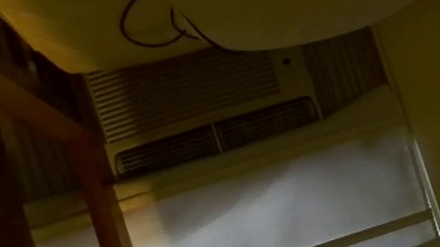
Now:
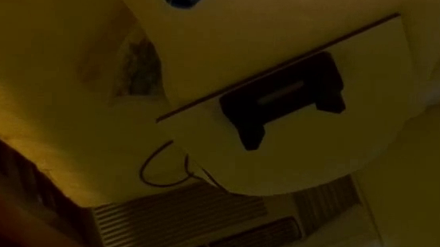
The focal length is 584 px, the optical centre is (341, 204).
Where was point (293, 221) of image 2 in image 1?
[310, 100]
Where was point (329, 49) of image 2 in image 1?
out of view
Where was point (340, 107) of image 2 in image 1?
out of view
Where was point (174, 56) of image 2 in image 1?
out of view
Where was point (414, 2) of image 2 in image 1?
out of view
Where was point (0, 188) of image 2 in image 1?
out of view
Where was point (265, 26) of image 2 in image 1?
out of view
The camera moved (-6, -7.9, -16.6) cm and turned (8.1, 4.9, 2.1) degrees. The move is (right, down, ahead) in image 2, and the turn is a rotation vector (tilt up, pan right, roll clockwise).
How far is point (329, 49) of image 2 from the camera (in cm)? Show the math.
Same point in image 1: out of view, so can't triangulate
Depth by eye ≈ 64.9 cm
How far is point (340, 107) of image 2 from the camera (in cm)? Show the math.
Same point in image 1: out of view, so can't triangulate
Depth by eye ≈ 66.6 cm
